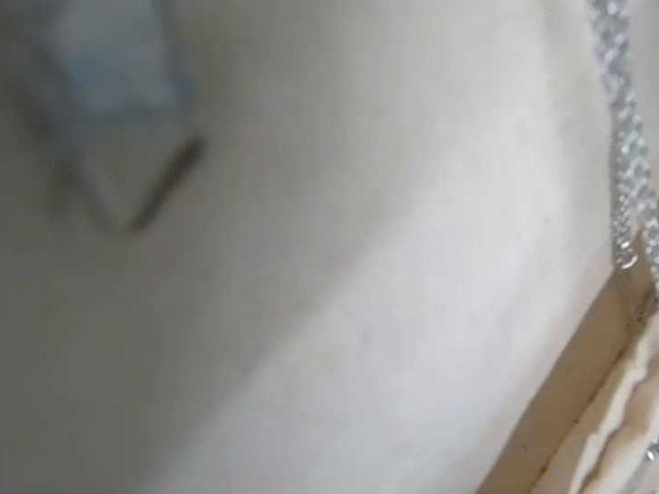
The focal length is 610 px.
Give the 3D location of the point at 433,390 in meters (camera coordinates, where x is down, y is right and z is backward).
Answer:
(0.017, 0.013, -0.075)

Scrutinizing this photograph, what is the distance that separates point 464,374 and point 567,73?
3.8 centimetres

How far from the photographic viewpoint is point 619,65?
0.07 meters

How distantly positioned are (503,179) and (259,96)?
32 millimetres

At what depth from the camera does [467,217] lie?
6.4 cm

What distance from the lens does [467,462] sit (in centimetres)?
9.0

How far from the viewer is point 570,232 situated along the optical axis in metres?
0.08

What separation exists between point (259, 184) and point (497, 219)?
0.102ft

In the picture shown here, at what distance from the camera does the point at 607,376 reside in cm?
9.6

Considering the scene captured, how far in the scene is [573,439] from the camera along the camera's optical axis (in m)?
0.09

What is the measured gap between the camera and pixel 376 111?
1.99 inches

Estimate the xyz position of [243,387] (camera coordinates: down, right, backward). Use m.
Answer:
(0.011, -0.006, -0.055)

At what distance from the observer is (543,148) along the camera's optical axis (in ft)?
0.22

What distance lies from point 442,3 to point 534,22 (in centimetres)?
1.3
